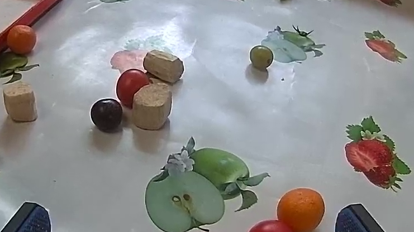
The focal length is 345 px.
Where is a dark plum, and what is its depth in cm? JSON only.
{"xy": [106, 115], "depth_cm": 28.5}
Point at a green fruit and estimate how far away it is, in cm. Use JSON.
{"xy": [262, 56], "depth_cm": 37.8}
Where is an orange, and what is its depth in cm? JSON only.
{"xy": [21, 38], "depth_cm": 35.8}
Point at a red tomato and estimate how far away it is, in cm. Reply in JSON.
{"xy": [132, 84], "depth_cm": 31.0}
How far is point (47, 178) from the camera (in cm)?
25.1
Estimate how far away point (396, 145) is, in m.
0.313
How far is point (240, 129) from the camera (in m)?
0.313
